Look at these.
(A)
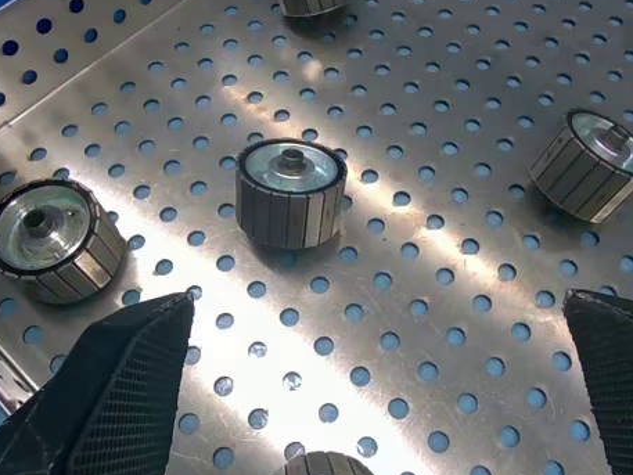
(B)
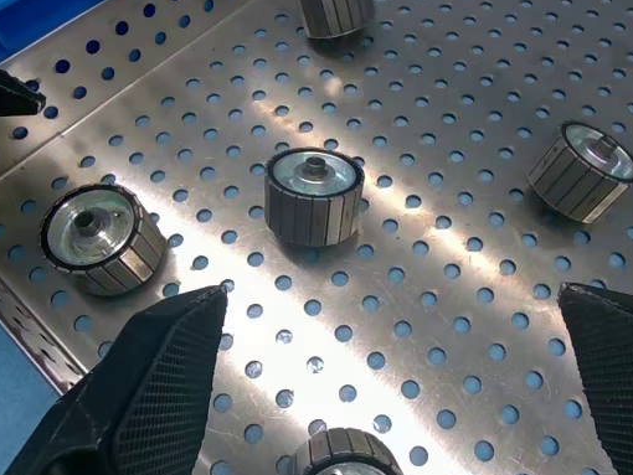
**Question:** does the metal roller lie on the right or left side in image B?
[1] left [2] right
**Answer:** [2]

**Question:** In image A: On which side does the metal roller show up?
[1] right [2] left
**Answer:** [1]

